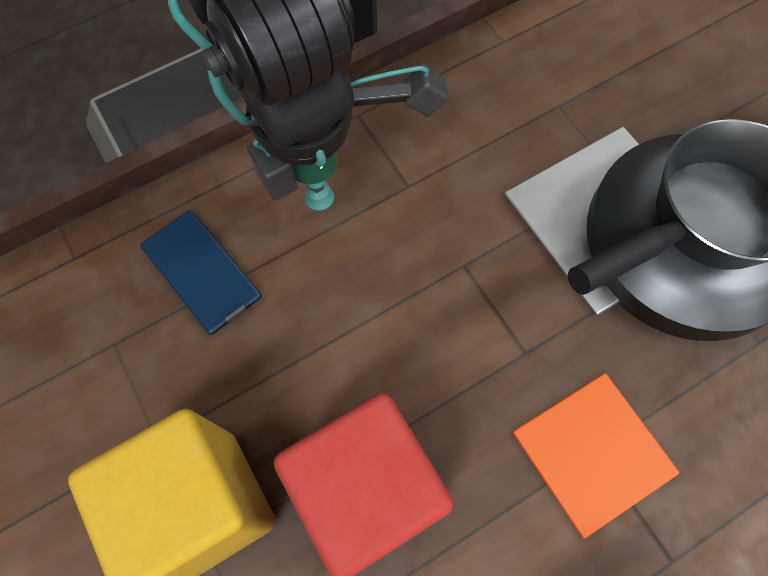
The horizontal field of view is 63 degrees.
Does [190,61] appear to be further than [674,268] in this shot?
Yes

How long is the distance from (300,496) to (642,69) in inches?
22.24

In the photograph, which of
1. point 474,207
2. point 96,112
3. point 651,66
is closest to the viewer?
point 474,207

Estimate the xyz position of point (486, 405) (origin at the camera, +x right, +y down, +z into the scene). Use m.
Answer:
(0.089, 0.102, 0.547)

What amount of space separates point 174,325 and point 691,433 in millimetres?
466

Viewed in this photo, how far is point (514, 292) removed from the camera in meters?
0.584

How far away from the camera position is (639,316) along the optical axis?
568 millimetres

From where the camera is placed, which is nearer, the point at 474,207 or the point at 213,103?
the point at 474,207

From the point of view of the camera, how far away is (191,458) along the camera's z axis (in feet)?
1.339

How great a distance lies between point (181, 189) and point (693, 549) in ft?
1.839

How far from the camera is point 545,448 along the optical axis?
0.530 m

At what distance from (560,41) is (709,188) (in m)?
0.244

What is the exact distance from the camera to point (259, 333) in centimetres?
57.4

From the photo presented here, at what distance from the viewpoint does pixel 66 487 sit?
528mm

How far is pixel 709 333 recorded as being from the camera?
1.786ft

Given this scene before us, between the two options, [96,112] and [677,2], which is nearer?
[677,2]

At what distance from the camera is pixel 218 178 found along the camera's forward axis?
63.3cm

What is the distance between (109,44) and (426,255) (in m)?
1.503

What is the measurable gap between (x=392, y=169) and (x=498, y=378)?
0.234 meters

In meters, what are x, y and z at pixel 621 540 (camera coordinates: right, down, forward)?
(0.192, 0.204, 0.507)

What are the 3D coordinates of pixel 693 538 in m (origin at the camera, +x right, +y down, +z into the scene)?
(0.250, 0.202, 0.507)

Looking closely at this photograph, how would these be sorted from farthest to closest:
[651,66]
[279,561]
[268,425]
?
[651,66], [268,425], [279,561]

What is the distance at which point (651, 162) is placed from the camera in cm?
57.6
